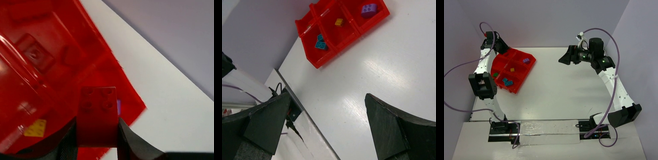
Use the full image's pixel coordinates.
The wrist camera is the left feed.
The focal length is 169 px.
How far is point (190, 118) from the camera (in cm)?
54.0
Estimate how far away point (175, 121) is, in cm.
50.5
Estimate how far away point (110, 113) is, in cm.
13.1
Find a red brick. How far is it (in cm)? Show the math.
Position in the image: (98, 116)
Endpoints: (76, 116), (118, 117)
Apparent size = √((118 - 76)² + (117 - 116)²) = 42 px
Actual size ≈ 3.2 cm
Depth = focal length × actual size / apparent size = 169 × 3.2 / 42 = 12.9 cm
